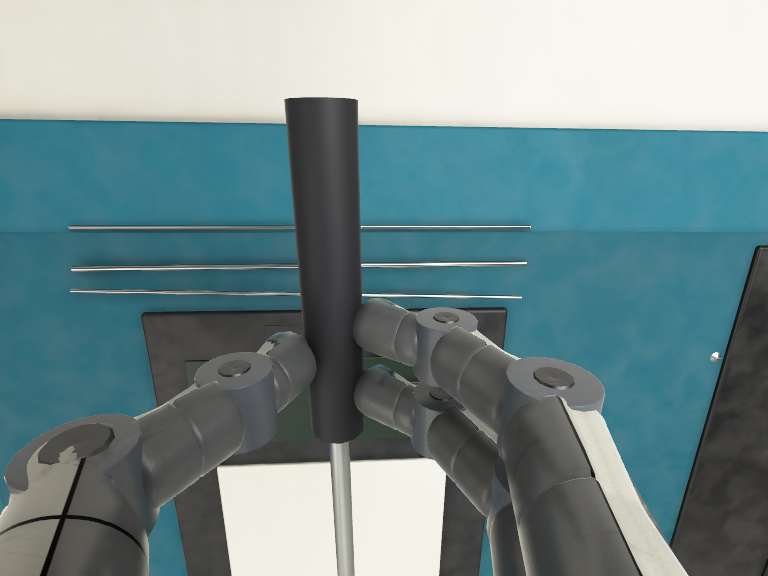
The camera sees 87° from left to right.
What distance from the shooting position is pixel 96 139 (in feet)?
1.25

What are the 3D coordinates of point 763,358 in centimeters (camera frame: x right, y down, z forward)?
(46.6, 8.7, 49.6)

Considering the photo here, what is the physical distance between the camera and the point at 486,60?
1.296 feet

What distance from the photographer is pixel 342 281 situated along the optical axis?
0.359 feet

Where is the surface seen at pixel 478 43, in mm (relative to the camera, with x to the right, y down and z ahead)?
(91, -236, 390)

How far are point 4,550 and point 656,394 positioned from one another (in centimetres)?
60.9

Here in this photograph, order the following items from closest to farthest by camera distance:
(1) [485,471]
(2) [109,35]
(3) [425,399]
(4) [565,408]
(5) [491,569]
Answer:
(4) [565,408]
(1) [485,471]
(3) [425,399]
(2) [109,35]
(5) [491,569]

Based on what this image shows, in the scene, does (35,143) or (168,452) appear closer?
(168,452)

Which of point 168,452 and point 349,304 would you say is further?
point 349,304

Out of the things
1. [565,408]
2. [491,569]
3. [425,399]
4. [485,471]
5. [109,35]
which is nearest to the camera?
[565,408]

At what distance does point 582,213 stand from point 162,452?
453 mm

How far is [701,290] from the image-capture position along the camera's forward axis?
1.537ft

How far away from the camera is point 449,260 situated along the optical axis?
0.44 meters

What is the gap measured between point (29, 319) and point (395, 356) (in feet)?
1.62

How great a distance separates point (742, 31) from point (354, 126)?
52.1 centimetres

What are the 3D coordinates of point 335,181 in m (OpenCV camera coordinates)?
(-0.012, -0.026, 0.099)

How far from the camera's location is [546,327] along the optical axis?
1.541ft

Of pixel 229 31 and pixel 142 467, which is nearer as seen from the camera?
pixel 142 467

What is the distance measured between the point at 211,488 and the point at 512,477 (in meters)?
0.54

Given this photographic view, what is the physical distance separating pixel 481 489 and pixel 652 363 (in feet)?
1.68

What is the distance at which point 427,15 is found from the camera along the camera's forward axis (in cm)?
38.0

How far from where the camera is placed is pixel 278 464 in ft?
1.60

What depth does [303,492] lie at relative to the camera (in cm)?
50.1
